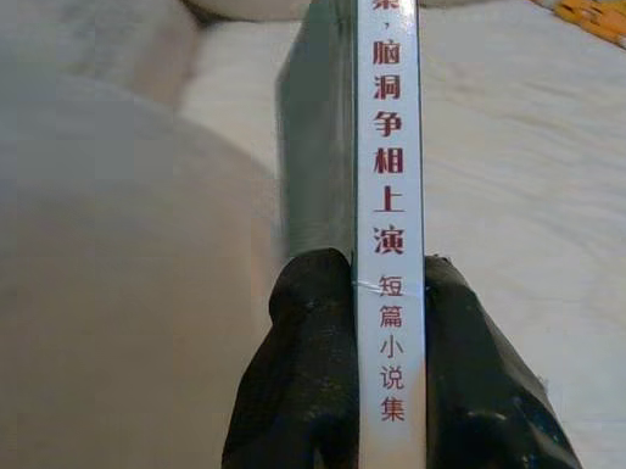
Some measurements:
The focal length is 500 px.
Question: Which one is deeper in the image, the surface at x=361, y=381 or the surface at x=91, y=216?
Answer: The surface at x=91, y=216.

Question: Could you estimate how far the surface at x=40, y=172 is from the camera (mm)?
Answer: About 217 mm.

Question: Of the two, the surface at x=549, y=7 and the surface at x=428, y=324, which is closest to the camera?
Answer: The surface at x=428, y=324.

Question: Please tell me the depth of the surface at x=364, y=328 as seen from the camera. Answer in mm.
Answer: About 70 mm.

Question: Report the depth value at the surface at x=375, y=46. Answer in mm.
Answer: About 77 mm.

